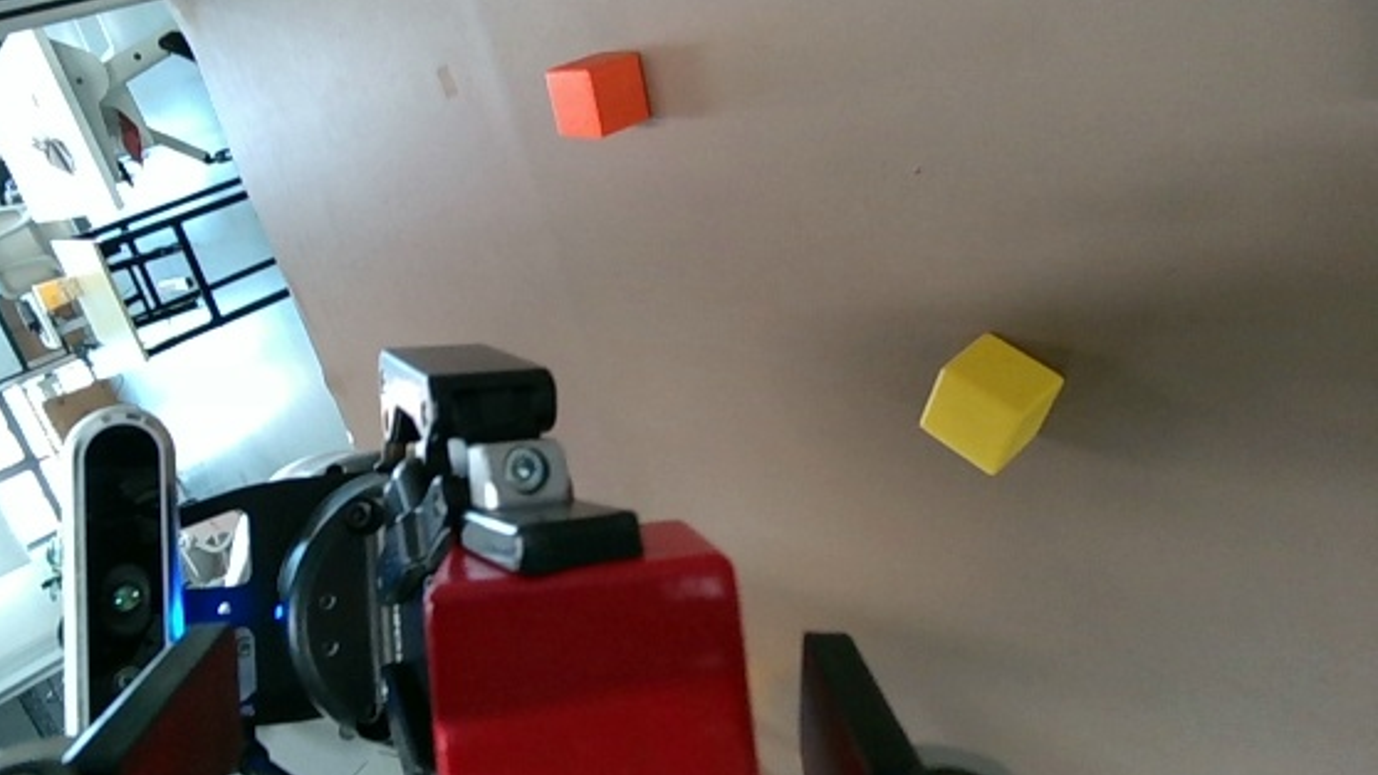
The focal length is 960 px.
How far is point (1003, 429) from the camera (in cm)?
51.3
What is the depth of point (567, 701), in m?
0.152
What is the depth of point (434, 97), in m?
0.933
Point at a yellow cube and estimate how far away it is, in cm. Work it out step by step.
Location: (990, 399)
Edges: (957, 452), (1018, 353)
Apparent size = √((1018 − 957)² + (452 − 353)²) = 116 px
Physical size ≈ 6.5 cm
Distance from the camera = focal length × physical size / apparent size = 960 × 6.5 / 116 = 53.8 cm
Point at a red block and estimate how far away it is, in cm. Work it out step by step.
Location: (590, 684)
Edges: (437, 730), (744, 696)
Apparent size = √((744 − 437)² + (730 − 696)²) = 309 px
Physical size ≈ 4.9 cm
Distance from the camera = focal length × physical size / apparent size = 960 × 4.9 / 309 = 15.2 cm
